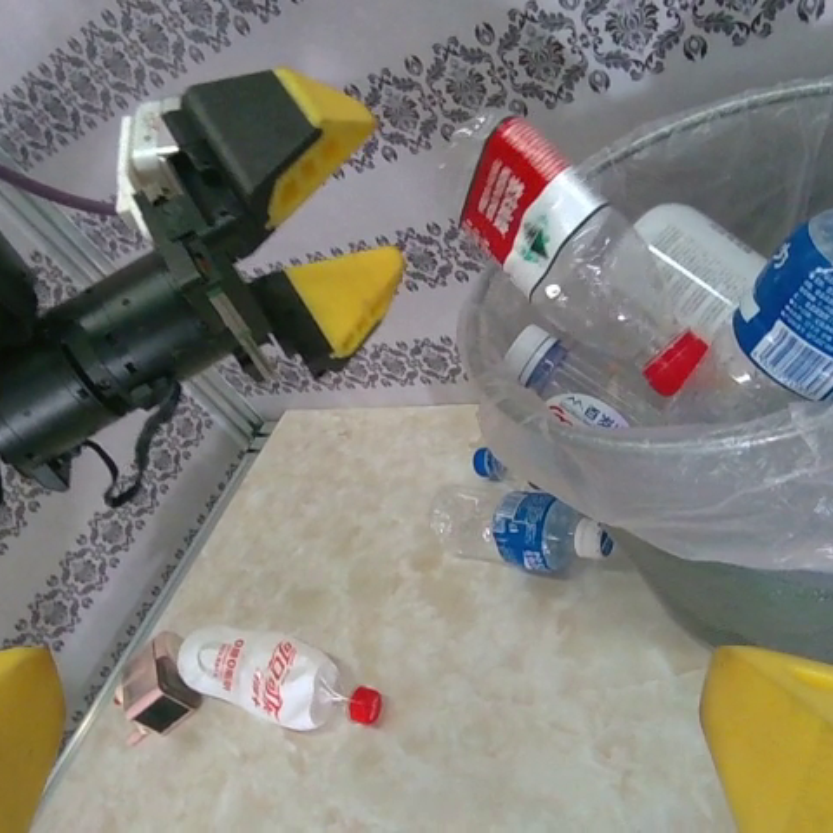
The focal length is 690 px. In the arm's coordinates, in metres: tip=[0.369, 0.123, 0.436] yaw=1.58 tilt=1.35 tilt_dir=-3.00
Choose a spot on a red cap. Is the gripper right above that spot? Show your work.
Red cap: pixel (669, 372)
Going straight down, the gripper lands: below the picture
Error right in the picture ≈ 0.066 m
Error up in the picture ≈ 0.221 m
Picture right, in the arm's axes = (cos(yaw), sin(yaw)) = (cos(1.58), sin(1.58)) = (-0.009, 1.000)
Picture up, in the arm's axes = (-sin(yaw), cos(yaw)) = (-1.000, -0.009)
Move = error right · picture right + error up · picture up = 0.066 · (-0.009, 1.000) + 0.221 · (-1.000, -0.009) = (-0.222, 0.064) m
New position = tip + move = (0.369, 0.123) + (-0.222, 0.064) = (0.147, 0.187) m
Length of the move = √((-0.222)² + 0.064²) = 0.231 m
Lined up (within 0.02 m)? 0.231 ≥ 0.02, so no
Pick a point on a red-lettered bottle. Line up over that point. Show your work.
Red-lettered bottle: pixel (570, 250)
Going straight down, the gripper lands: below the picture
Error right in the picture ≈ 0.048 m
Error up in the picture ≈ 0.264 m
Picture right, in the arm's axes = (cos(yaw), sin(yaw)) = (cos(1.58), sin(1.58)) = (-0.009, 1.000)
Picture up, in the arm's axes = (-sin(yaw), cos(yaw)) = (-1.000, -0.009)
Move = error right · picture right + error up · picture up = 0.048 · (-0.009, 1.000) + 0.264 · (-1.000, -0.009) = (-0.264, 0.046) m
New position = tip + move = (0.369, 0.123) + (-0.264, 0.046) = (0.105, 0.169) m
Length of the move = √((-0.264)² + 0.046²) = 0.268 m
Lined up before moving (within 0.02 m)? 0.268 ≥ 0.02, so no
